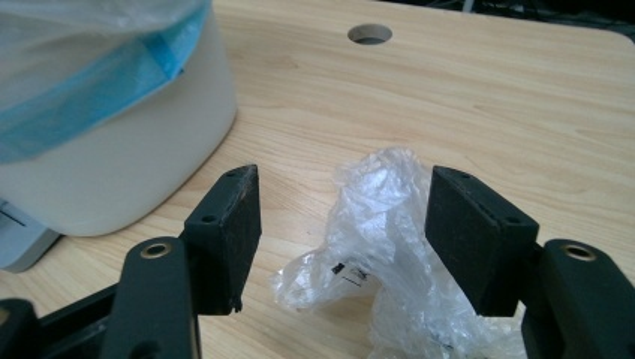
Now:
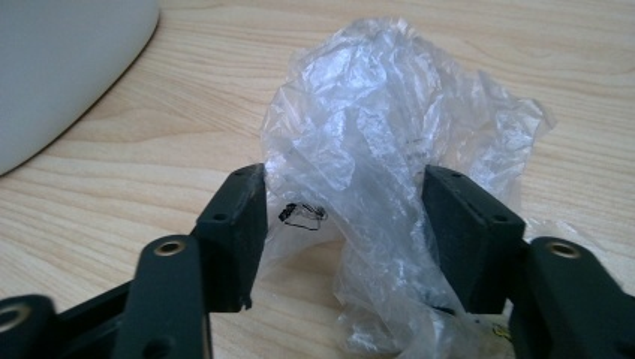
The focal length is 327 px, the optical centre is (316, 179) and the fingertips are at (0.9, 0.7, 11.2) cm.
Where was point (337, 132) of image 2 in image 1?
[382, 225]
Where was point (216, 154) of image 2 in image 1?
[283, 227]
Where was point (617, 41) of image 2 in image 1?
[572, 167]
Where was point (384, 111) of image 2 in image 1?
[411, 214]
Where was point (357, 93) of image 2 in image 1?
[394, 201]
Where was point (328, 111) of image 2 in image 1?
[376, 210]
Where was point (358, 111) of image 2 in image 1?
[395, 213]
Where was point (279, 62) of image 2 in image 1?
[328, 159]
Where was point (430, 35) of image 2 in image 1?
[440, 149]
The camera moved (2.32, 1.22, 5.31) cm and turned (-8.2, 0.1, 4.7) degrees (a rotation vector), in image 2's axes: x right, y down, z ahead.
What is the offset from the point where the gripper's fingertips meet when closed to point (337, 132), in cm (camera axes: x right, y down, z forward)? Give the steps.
Same point in image 1: (382, 225)
Lens distortion: small
Without the rotation = (382, 225) rotated by (8.2, -0.1, -4.7) degrees = (382, 172)
Shift in x = 382 - 337 = 45 px
Pixels from centre = 382 - 316 = 66 px
Depth = (focal length · move right - pixels from centre · move ahead) / shift = (327 · 2.32 - 66 · 5.31) / 45 = (758.64 - 350.46) / 45 = 408.18 / 45 = 9.1 cm
Right of the camera = (x - centre x) · depth / focal length = (337 - 316) · 9.1 / 327 = 0.6 cm
Down from the camera = (y - centre y) · depth / focal length = (132 - 179) · 9.1 / 327 = -1.3 cm
From the fingertips = (right, down, depth) - fingertips = (0.6, -1.3, 9.1) - (0.9, 0.7, 11.2) = (-0.3, -2.0, -2.1) cm
Would the fingertips close on that exact spot? no
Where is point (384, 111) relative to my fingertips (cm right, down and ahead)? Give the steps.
Same point in image 1: (411, 214)
Lens distortion: small
Without the rotation = (411, 214) rotated by (8.2, -0.1, -4.7) degrees = (411, 159)
Shift in y = 159 - 111 = 48 px
Pixels from centre = 159 - 179 = -20 px
Depth = (focal length · move down - pixels from centre · move ahead) / shift = (327 · 1.22 - (-20) · 5.31) / 48 = (398.94 - (-106.2)) / 48 = 505.14 / 48 = 10.5 cm
Right of the camera = (x - centre x) · depth / focal length = (384 - 316) · 10.5 / 327 = 2.2 cm
Down from the camera = (y - centre y) · depth / focal length = (111 - 179) · 10.5 / 327 = -2.2 cm
From the fingertips = (right, down, depth) - fingertips = (2.2, -2.2, 10.5) - (0.9, 0.7, 11.2) = (1.3, -2.9, -0.7) cm
Would the fingertips close on that exact spot? no
